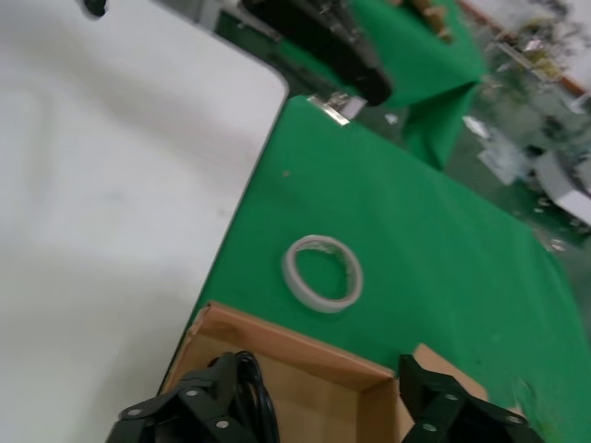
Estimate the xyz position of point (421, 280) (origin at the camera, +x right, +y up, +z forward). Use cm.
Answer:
(16.5, -7.5, 48.1)

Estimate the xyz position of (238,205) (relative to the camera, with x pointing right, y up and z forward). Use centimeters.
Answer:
(-6.6, 2.1, 41.0)

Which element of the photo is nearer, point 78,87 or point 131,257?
point 131,257

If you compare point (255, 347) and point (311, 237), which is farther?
point (311, 237)

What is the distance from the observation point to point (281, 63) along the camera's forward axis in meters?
1.894

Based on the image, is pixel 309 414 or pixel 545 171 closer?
pixel 309 414

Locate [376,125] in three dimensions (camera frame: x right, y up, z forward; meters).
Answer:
(0.434, 0.546, 1.993)

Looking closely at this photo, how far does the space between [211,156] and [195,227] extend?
106 millimetres

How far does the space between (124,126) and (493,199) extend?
7.777 ft

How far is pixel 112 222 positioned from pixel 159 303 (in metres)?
0.088

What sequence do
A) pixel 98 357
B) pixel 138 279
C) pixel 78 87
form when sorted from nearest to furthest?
pixel 98 357 < pixel 138 279 < pixel 78 87

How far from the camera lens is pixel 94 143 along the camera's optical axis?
36.7 cm

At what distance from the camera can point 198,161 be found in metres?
0.417

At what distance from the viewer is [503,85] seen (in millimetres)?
3950

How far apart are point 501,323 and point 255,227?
1.244 ft

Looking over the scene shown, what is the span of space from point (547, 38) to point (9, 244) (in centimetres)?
566.7

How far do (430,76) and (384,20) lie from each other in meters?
0.229

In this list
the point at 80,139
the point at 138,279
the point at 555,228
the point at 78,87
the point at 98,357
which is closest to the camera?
the point at 98,357

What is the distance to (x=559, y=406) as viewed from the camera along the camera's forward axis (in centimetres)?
46.6

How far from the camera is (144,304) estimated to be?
30.2 cm

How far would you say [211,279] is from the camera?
34.4 cm

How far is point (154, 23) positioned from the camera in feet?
1.732

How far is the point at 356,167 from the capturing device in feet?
1.826
